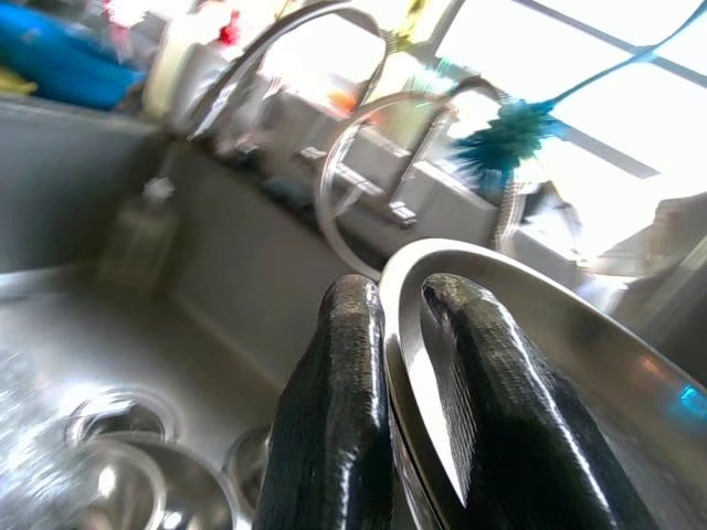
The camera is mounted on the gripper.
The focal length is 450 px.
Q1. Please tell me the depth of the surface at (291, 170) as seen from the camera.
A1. 63.6cm

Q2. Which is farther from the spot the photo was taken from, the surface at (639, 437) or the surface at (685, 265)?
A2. The surface at (685, 265)

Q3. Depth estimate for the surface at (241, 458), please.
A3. 49.1cm

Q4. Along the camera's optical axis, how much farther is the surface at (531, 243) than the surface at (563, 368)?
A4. 34.0cm

